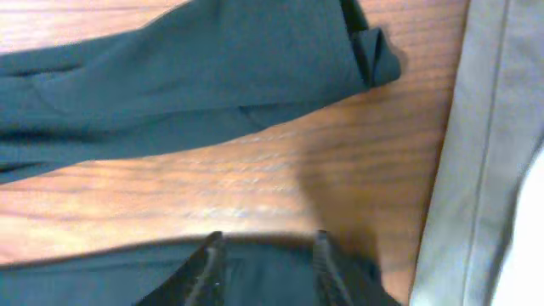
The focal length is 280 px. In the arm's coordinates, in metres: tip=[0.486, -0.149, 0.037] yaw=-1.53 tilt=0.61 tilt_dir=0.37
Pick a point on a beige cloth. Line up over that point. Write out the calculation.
Beige cloth: pixel (484, 171)
Spot straight below the gripper: (289, 234)
Error right in the picture ≈ 0.084 m
Error up in the picture ≈ 0.030 m
Picture right, in the arm's axes = (cos(yaw), sin(yaw)) = (cos(-1.53), sin(-1.53)) = (0.041, -0.999)
Picture up, in the arm's axes = (-sin(yaw), cos(yaw)) = (0.999, 0.041)
Move = error right × picture right + error up × picture up = 0.084 × (0.041, -0.999) + 0.030 × (0.999, 0.041) = (0.033, -0.083) m
Goal = tip + move = (0.486, -0.149) + (0.033, -0.083) = (0.519, -0.232) m
Distance to move = √(0.033² + (-0.083)²) = 0.089 m
Lined up to begin with (within 0.02 m)? 0.089 ≥ 0.02, so no
